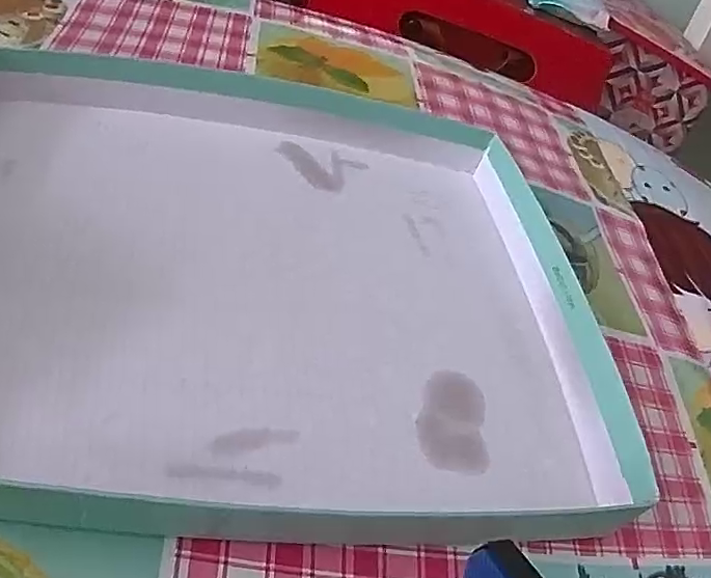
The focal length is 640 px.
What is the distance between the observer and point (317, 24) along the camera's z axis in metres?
0.457

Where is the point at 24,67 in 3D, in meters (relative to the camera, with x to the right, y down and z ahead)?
(-0.157, -0.115, 0.274)

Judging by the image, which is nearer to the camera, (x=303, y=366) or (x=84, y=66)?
(x=303, y=366)

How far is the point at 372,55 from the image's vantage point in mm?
449

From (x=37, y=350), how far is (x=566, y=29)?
60.5 centimetres

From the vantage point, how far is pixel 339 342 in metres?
0.245

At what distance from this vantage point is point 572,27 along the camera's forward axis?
62.1 centimetres

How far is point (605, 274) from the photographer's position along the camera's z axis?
0.365 meters

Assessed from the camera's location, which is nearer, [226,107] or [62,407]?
[62,407]

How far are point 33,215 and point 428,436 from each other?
0.178m

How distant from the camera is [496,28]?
0.591 m

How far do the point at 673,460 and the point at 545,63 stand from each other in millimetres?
459

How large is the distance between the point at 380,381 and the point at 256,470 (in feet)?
0.208

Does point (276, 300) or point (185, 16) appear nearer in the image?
point (276, 300)

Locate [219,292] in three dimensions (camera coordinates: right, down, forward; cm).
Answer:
(-5.2, 0.1, 24.1)

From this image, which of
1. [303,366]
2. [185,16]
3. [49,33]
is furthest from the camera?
[185,16]

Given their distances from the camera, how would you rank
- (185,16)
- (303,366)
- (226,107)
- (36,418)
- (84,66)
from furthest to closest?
(185,16)
(226,107)
(84,66)
(303,366)
(36,418)

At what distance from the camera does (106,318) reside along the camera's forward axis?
0.214m

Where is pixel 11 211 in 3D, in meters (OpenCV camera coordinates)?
(-0.138, -0.035, 0.232)

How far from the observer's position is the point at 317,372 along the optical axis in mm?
231

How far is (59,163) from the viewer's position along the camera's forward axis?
0.261 metres

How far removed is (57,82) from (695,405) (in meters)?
0.372

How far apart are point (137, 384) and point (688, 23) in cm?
90.5
